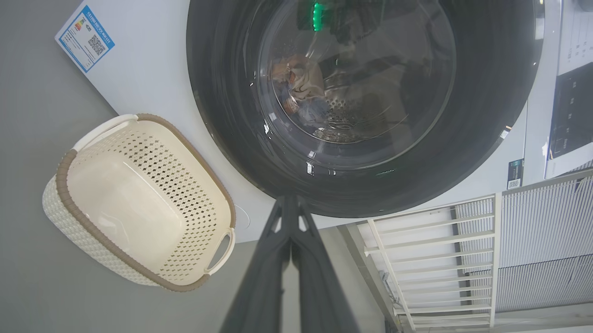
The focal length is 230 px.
**Report the depth value at the point at <486, 186>. Roughly is fine. Reply in plain English.**
Looking through the camera, the point at <486, 186> is about 39 cm away.

**What distance is there between the point at <58, 16> and the point at <470, 58>? Roughly is fine. Reply in plain English.**
The straight-line distance between the point at <58, 16> and the point at <470, 58> is 72 cm.

**What's the distance to the point at <470, 58> from the camera position? Roughly is fine. Reply in plain English.**
The point at <470, 58> has a depth from the camera of 27 cm.

**In this picture, how far from the camera is the point at <307, 183>? Roughly is fine. Reply in plain English.**
The distance from the camera to the point at <307, 183> is 42 cm.

**For this image, determine the depth of the point at <277, 140>. Roughly is fine. Reply in plain English.**
Relative to the camera, the point at <277, 140> sits at a depth of 42 cm.

**What distance separates the point at <58, 16> from the camera? Roughly is fine. Reply in plain English.**
In camera coordinates, the point at <58, 16> has a depth of 41 cm.

**What is the true 3D distance from the point at <197, 274> to the point at <126, 290>? Roughly is fine. Reply in plain English.**
The distance of the point at <197, 274> from the point at <126, 290> is about 13 cm.

